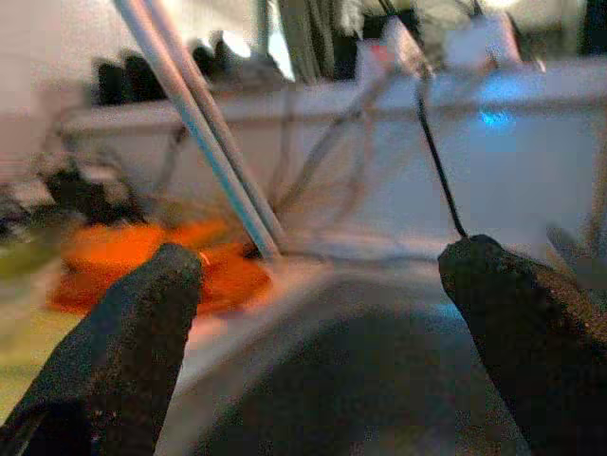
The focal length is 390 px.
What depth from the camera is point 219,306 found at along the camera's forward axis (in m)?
0.348

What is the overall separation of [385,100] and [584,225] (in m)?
0.240

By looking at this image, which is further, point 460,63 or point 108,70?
point 108,70

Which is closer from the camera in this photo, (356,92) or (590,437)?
(590,437)

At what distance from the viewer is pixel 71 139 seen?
0.750m

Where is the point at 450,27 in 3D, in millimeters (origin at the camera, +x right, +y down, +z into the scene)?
(154, -209, 402)

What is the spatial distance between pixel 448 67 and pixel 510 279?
37.6cm

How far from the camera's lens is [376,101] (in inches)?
17.39

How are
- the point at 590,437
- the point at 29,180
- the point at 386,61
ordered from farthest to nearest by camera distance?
the point at 29,180
the point at 386,61
the point at 590,437

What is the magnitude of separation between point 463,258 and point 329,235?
420 mm

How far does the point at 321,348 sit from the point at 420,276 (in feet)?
0.532

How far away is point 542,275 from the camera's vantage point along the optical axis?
7.3 centimetres

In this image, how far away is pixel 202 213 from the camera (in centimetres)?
58.9

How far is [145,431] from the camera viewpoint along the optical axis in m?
0.066

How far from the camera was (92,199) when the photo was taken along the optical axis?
0.606 m

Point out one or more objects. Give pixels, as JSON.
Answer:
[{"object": "chopsticks", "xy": [204, 133]}]

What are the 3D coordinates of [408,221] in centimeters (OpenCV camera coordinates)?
(12.6, -0.4, 46.5)

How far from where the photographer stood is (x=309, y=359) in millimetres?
320
